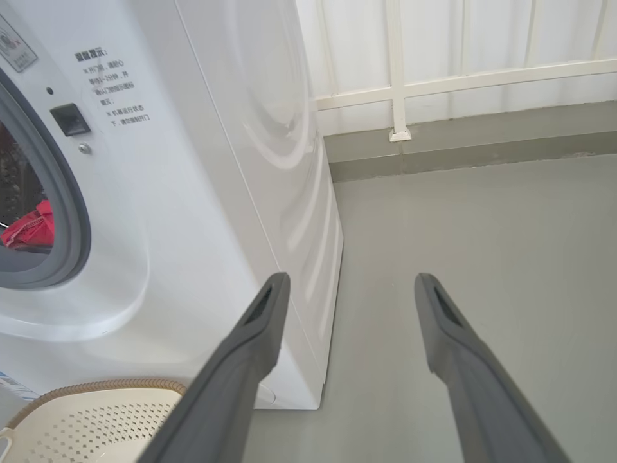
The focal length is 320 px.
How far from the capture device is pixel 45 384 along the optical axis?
22.22 inches

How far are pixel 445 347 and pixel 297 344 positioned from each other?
363mm

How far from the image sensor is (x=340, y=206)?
1.048 meters

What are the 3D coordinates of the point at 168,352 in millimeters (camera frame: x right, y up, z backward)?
(-186, -162, -425)

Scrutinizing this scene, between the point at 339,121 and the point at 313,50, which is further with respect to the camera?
the point at 339,121

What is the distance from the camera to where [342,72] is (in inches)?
46.80

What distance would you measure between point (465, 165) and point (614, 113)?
56.0 cm

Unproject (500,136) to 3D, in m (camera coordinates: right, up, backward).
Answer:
(0.654, 0.327, -1.035)

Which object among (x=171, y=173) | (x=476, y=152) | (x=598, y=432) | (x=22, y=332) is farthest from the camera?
(x=476, y=152)

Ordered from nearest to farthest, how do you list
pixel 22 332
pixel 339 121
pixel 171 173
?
pixel 171 173 < pixel 22 332 < pixel 339 121

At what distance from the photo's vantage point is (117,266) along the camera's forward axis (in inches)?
14.40

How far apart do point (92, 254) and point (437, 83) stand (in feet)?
3.740

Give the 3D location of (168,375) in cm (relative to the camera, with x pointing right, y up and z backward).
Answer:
(-20.6, -21.1, -46.6)

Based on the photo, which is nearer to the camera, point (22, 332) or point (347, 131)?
point (22, 332)

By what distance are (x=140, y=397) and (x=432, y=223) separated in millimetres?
758

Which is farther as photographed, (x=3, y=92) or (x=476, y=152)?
(x=476, y=152)

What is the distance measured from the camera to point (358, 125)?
1308mm

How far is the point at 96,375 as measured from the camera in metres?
0.503

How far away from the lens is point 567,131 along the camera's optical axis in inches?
37.86

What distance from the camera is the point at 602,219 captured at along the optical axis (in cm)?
69.9

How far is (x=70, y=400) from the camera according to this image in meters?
0.489

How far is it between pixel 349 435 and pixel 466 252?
0.492 metres

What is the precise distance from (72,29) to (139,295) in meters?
0.254
